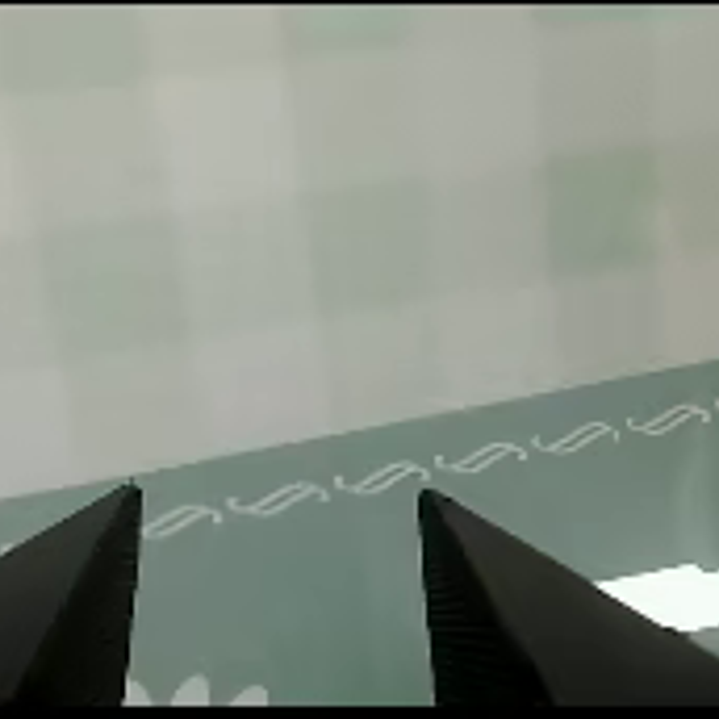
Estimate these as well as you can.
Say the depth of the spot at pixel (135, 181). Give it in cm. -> 28.2
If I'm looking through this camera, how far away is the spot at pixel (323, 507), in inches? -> 12.7
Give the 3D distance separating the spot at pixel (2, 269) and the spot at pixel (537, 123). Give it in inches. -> 6.6
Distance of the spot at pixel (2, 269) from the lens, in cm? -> 27.6
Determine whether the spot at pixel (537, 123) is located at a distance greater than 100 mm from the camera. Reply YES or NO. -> YES.
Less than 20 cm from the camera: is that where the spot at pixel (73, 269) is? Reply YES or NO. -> NO.
